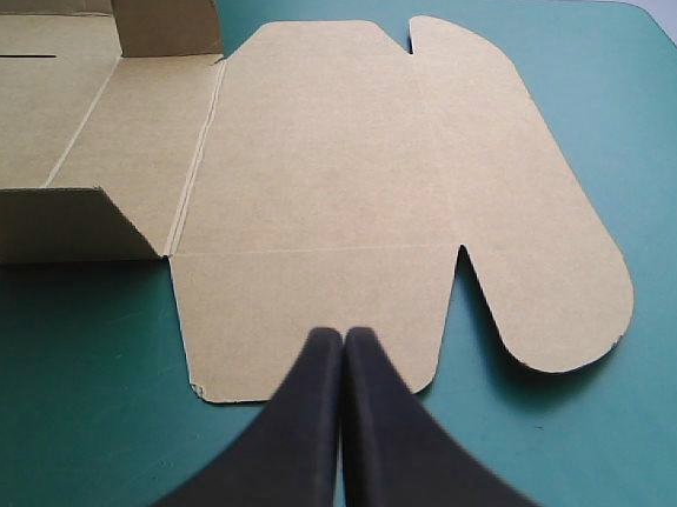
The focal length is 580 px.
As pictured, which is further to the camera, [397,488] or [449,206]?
[449,206]

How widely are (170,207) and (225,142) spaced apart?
0.088 meters

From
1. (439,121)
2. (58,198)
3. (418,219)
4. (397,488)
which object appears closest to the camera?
(397,488)

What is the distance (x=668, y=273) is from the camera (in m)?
0.368

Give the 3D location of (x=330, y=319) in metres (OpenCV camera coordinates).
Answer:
(-0.005, 0.037, 0.331)

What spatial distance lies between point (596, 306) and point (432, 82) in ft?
0.889

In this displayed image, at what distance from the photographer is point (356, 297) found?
0.344 metres

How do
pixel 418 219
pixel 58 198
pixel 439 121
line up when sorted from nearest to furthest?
pixel 58 198 < pixel 418 219 < pixel 439 121

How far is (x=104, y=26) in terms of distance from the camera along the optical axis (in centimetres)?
58.6

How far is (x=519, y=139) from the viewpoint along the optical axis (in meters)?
0.466

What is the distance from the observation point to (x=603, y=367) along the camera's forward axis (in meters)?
0.318

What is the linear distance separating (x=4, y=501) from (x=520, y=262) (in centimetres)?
29.7

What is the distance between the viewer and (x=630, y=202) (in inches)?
16.31

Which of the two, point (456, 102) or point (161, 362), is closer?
point (161, 362)

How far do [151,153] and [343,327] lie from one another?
0.215 metres

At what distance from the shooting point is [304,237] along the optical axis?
1.242ft

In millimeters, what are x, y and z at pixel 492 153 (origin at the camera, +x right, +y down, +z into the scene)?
(120, -78, 451)

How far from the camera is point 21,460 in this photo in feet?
0.890

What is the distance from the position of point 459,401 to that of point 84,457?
17.9 cm

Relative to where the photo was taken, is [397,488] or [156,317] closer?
[397,488]

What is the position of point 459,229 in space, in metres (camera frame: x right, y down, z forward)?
(0.081, -0.016, 0.387)

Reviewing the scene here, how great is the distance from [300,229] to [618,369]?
0.660ft

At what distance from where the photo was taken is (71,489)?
0.263 meters
